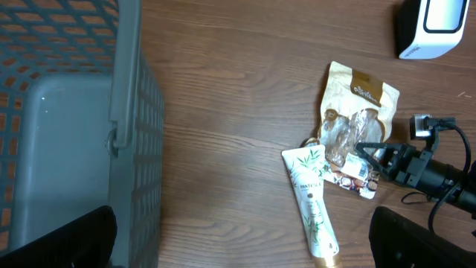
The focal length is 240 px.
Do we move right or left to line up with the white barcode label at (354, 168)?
Hmm, right.
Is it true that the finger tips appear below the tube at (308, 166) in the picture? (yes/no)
Yes.
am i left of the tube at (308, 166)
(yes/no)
yes
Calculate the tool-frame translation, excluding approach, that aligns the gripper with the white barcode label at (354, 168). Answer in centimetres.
Go 20.8 centimetres to the right and 17.4 centimetres down.
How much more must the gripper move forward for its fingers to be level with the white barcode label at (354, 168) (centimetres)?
Approximately 29.2 centimetres.
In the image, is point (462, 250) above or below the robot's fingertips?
In the image, point (462, 250) is below the robot's fingertips.
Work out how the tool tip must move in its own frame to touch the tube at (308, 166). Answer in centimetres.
The hand-frame displacement from the fingertips to the tube at (308, 166) is 12.4 centimetres to the right, 16.9 centimetres down and 29.1 centimetres forward.
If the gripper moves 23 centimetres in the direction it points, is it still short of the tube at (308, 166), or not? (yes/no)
yes
